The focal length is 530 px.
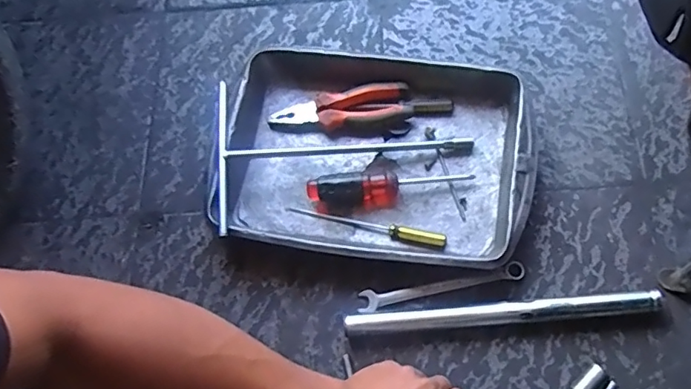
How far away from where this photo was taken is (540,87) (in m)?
0.651

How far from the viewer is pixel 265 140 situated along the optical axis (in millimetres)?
682

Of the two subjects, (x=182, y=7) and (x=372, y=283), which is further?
(x=182, y=7)

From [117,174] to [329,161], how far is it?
0.266m

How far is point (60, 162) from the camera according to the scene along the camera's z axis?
0.722 meters

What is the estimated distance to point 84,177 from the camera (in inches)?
27.96

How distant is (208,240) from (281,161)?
127mm

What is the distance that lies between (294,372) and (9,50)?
0.458 metres

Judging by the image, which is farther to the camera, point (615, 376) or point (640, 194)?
point (640, 194)

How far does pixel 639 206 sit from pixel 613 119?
0.114 meters

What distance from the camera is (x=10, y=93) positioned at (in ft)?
2.061

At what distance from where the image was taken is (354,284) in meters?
0.598

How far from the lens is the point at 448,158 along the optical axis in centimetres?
63.3

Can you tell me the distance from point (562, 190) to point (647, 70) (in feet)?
0.654

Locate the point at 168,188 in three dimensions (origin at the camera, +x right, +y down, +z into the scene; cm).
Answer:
(-21.1, -0.5, 68.3)

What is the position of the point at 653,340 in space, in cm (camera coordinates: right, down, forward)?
(32.5, 15.4, 52.1)

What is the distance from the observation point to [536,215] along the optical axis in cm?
59.2

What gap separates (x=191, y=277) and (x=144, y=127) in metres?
0.216

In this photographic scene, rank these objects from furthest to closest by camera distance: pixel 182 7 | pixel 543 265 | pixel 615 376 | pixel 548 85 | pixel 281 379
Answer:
pixel 182 7 → pixel 548 85 → pixel 543 265 → pixel 615 376 → pixel 281 379

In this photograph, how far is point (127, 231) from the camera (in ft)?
2.195

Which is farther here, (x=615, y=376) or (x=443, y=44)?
(x=443, y=44)

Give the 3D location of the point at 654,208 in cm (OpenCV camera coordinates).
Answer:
(35.4, 1.6, 57.2)

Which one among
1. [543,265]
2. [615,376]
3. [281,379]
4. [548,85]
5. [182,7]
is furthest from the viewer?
[182,7]
